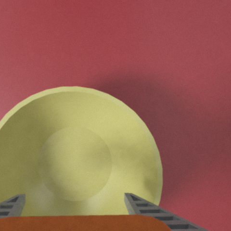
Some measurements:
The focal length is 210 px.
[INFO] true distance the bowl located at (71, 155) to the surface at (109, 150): 3 centimeters
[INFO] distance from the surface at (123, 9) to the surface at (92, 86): 7 centimeters
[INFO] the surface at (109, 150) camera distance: 16 centimeters
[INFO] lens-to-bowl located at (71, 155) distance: 16 centimeters
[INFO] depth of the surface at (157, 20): 17 centimeters
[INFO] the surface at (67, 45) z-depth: 16 centimeters
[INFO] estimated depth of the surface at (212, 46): 18 centimeters
